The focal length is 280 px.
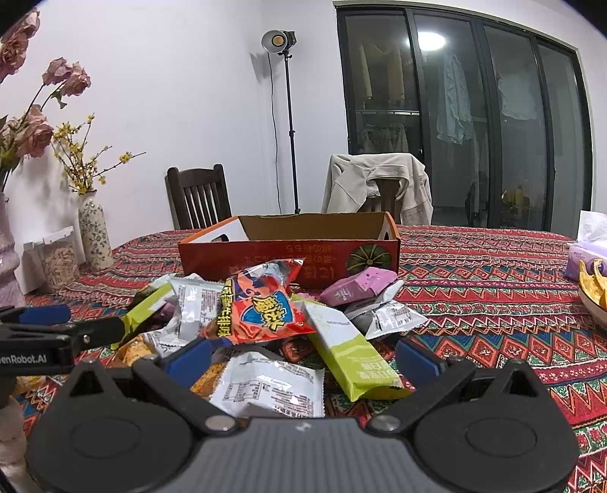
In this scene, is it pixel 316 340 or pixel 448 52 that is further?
pixel 448 52

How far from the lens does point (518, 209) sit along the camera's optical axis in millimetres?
1819

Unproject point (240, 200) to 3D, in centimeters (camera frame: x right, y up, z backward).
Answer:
(-36.7, 41.3, -153.1)

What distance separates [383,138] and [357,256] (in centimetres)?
202.7

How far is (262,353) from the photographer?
22.2cm

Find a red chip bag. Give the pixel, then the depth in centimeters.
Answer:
(262, 311), 25.9 centimeters

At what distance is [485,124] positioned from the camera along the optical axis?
1.81 metres

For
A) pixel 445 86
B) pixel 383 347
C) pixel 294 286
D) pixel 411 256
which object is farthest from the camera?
pixel 445 86

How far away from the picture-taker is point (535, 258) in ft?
1.44

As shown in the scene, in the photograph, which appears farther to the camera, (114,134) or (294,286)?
(114,134)

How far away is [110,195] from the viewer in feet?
2.27

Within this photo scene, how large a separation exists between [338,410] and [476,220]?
2.45 m

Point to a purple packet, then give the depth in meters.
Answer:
(357, 288), 0.291 meters

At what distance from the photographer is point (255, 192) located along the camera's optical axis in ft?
5.52

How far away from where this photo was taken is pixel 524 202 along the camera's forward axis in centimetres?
177.5

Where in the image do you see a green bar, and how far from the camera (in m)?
(349, 353), 0.214 m

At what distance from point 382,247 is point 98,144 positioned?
2.764ft

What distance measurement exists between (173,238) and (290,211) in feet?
4.19

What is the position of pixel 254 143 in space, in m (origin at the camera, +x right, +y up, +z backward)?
(-0.320, 0.822, -1.626)

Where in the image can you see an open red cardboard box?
[288,254]

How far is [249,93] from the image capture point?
5.015 feet
